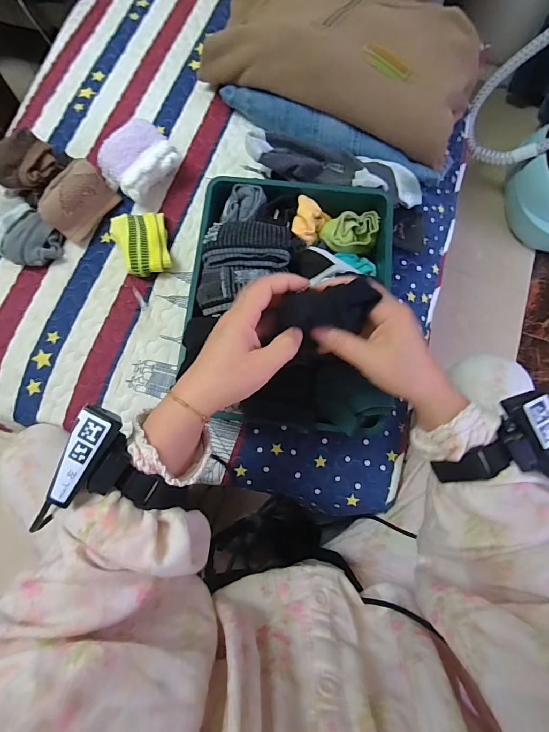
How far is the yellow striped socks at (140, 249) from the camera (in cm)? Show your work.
Edge pixels: (141, 214), (141, 278)
Actual size ≈ 8.9 cm
Apparent size = 278 - 214 = 64 px
Focal length ≈ 370 px
Distance from the camera = focal length × actual size / apparent size = 370 × 8.9 / 64 = 51.5 cm
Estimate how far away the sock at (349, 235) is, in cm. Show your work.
Edge pixels: (318, 233), (378, 233)
Actual size ≈ 7.7 cm
Apparent size = 378 - 318 = 60 px
Distance from the camera = focal length × actual size / apparent size = 370 × 7.7 / 60 = 47.5 cm
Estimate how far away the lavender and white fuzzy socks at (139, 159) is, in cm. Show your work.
Edge pixels: (103, 142), (164, 199)
Actual size ≈ 11.8 cm
Apparent size = √((164 - 103)² + (199 - 142)²) = 83 px
Distance from the camera = focal length × actual size / apparent size = 370 × 11.8 / 83 = 52.6 cm
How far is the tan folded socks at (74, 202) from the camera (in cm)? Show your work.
Edge pixels: (98, 170), (52, 227)
Actual size ≈ 10.3 cm
Apparent size = √((98 - 52)² + (227 - 170)²) = 73 px
Distance from the camera = focal length × actual size / apparent size = 370 × 10.3 / 73 = 52.2 cm
